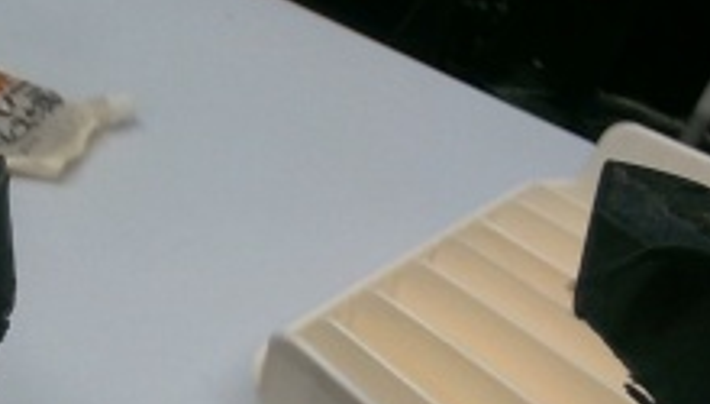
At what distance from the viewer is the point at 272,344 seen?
0.667ft

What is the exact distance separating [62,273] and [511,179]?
0.294 m

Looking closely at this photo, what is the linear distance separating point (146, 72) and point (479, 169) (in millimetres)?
243

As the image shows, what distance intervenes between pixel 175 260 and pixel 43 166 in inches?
3.89

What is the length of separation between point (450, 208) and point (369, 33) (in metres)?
1.397

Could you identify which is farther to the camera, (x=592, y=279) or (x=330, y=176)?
(x=330, y=176)

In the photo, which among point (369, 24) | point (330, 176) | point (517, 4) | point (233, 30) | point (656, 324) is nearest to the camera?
point (656, 324)

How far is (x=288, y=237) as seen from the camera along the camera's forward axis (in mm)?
378

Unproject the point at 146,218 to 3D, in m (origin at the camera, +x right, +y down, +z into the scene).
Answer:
(-0.111, 0.009, 0.362)

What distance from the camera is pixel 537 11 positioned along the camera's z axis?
2203 millimetres

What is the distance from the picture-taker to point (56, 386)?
264 mm

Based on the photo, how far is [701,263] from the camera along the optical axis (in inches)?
3.11

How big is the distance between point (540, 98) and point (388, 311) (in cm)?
205.7

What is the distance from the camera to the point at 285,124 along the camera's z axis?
47.8 cm

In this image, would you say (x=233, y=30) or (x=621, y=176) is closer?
(x=621, y=176)

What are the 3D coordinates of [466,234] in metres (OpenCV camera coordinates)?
(0.046, 0.013, 0.320)

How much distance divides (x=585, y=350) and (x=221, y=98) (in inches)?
12.04

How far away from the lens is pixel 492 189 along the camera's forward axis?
467 millimetres

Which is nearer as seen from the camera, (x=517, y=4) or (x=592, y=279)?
(x=592, y=279)

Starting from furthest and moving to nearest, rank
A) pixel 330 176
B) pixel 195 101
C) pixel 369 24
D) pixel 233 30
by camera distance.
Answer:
1. pixel 369 24
2. pixel 233 30
3. pixel 195 101
4. pixel 330 176

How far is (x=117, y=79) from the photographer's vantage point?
478mm

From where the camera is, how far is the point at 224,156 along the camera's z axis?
42.5 cm

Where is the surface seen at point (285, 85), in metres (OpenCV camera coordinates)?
(-0.053, -0.088, 0.524)
